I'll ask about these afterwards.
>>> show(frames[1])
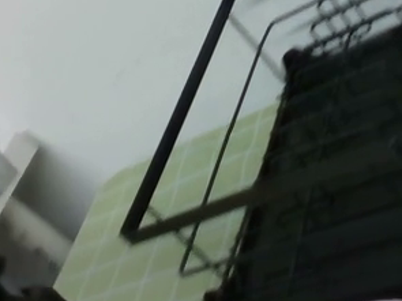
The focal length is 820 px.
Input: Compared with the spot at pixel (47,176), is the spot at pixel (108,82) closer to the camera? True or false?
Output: true
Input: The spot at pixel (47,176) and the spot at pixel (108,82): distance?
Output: approximately 21.2 centimetres
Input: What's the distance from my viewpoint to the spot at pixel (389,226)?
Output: approximately 53.4 centimetres
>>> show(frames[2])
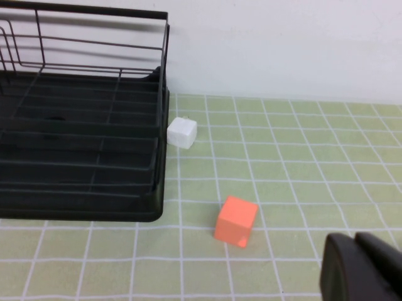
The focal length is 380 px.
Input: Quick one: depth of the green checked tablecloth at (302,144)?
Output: approximately 54.0 centimetres
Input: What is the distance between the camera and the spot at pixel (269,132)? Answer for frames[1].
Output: approximately 76.9 centimetres
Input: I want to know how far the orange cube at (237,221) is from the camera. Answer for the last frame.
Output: approximately 38.6 centimetres
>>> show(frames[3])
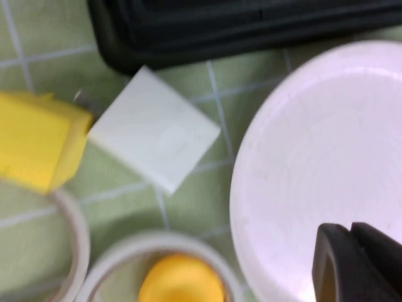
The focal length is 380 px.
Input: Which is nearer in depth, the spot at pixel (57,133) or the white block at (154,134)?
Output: the spot at pixel (57,133)
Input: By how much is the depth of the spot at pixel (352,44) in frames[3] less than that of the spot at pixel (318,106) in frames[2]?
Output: 37.1 centimetres
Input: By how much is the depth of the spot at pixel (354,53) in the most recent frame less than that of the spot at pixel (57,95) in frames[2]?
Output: 29.2 centimetres
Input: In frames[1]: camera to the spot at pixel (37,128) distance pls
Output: approximately 99.6 centimetres
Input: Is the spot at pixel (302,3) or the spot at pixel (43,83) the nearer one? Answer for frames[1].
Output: the spot at pixel (302,3)
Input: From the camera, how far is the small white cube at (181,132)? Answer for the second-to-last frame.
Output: approximately 50.2 centimetres
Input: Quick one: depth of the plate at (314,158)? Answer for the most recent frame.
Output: approximately 25.6 centimetres
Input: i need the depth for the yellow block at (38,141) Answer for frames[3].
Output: approximately 18.1 centimetres
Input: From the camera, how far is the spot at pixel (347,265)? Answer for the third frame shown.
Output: approximately 8.6 centimetres
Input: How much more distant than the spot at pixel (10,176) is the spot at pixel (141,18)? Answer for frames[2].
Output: approximately 16.5 centimetres
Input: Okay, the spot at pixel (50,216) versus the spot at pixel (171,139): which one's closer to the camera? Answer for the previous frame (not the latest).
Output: the spot at pixel (50,216)
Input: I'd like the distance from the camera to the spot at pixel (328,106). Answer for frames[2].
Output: approximately 62.2 centimetres
